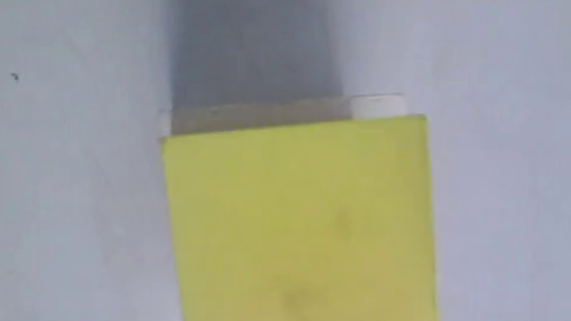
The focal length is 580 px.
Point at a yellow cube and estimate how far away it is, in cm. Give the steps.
Position in the image: (303, 222)
Edge pixels: (177, 265), (433, 242)
Size in the image = √((433 - 177)² + (265 - 242)²) = 257 px
True size ≈ 5.9 cm
Depth = focal length × true size / size in the image = 580 × 5.9 / 257 = 13.3 cm
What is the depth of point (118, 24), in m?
0.254
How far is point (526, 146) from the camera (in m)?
0.291
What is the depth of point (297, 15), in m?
0.266
